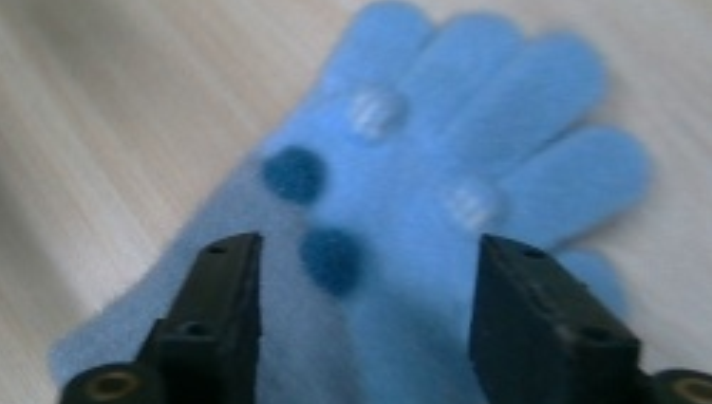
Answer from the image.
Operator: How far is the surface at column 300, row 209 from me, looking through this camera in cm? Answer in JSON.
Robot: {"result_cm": 13.7}
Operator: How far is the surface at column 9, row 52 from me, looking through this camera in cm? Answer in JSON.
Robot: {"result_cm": 17.6}
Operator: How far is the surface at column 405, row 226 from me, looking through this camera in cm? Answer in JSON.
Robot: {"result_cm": 13.7}
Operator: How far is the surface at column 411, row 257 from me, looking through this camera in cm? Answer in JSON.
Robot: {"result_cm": 13.5}
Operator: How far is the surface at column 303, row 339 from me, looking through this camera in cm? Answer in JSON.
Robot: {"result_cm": 13.0}
